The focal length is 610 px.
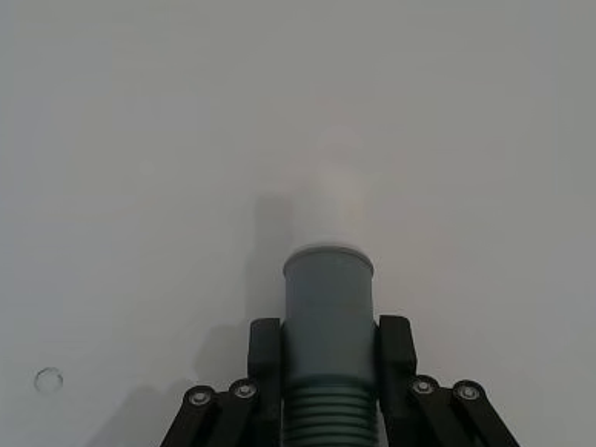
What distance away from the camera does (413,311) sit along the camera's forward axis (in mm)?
180

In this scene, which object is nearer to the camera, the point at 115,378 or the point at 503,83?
the point at 115,378

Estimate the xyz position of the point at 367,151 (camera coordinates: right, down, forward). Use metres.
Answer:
(0.024, -0.025, 0.211)

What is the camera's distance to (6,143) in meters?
0.20

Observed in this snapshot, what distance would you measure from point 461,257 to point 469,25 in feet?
0.38

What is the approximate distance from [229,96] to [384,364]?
120mm

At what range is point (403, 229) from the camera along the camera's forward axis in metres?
0.20

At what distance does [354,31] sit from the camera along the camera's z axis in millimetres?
245

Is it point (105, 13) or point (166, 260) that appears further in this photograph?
point (105, 13)

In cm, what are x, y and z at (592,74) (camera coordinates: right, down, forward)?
(12.3, -6.2, 25.4)

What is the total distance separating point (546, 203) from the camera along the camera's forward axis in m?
0.21

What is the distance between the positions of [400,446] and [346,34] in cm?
16.4

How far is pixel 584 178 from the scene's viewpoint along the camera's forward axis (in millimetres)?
219

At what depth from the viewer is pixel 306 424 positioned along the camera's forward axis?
0.460 feet

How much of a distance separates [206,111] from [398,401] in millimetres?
126

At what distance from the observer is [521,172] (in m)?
0.22

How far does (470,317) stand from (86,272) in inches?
4.54

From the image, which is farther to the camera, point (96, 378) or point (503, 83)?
point (503, 83)

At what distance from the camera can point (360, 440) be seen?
13.9 centimetres

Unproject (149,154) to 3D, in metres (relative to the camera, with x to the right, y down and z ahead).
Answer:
(-0.049, -0.023, 0.205)

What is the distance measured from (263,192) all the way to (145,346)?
0.06m
